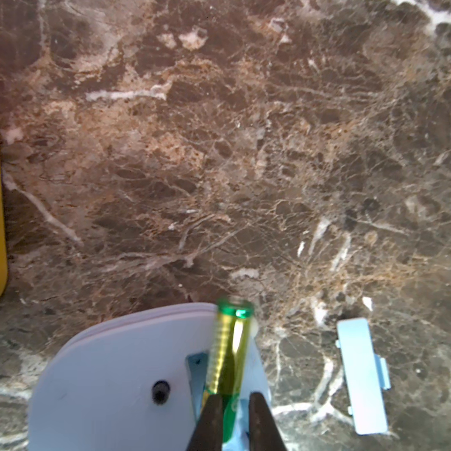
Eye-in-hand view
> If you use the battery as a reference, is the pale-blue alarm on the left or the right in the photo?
left
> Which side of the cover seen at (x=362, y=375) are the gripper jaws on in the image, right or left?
left
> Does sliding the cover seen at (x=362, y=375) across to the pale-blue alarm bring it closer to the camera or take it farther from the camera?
closer
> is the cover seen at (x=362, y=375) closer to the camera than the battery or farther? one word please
farther
